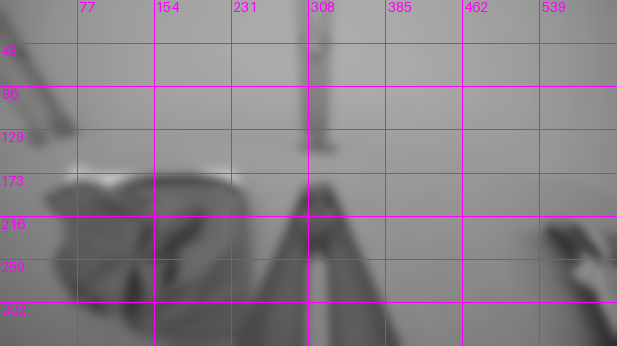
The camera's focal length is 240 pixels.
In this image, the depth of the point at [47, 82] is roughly 32.8 inches.
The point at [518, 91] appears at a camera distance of 19.9 inches.
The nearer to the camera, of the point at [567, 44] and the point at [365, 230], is the point at [365, 230].
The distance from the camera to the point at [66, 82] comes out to 31.9 inches.
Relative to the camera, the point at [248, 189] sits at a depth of 12.3 inches.
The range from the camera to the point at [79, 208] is 7.1 inches.
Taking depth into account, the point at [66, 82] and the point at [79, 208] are 39.2 inches apart.
